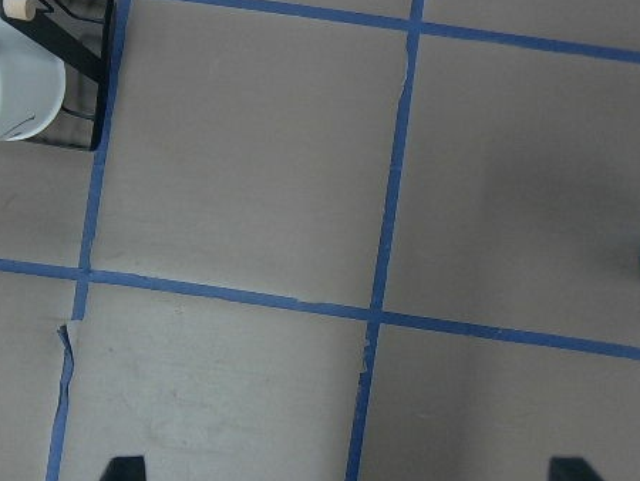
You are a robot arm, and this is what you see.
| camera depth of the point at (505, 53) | 541 millimetres |
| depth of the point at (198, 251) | 533 millimetres |
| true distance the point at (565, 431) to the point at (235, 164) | 342 millimetres |
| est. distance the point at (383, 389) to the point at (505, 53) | 289 millimetres |
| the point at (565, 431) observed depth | 539 millimetres |
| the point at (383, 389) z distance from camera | 535 millimetres |
